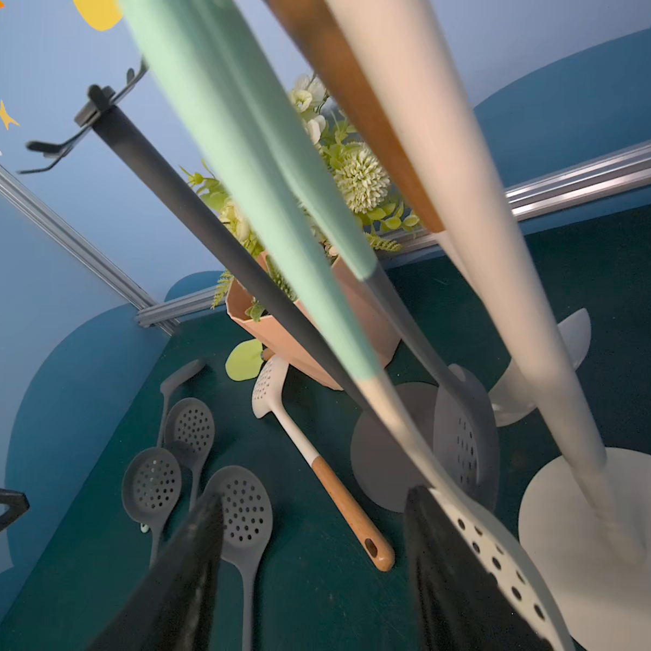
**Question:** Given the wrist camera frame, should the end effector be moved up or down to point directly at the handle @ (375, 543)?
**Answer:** down

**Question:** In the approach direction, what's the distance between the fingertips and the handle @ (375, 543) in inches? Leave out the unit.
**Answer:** 6.1

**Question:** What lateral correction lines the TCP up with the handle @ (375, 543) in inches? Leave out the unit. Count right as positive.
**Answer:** 2.7

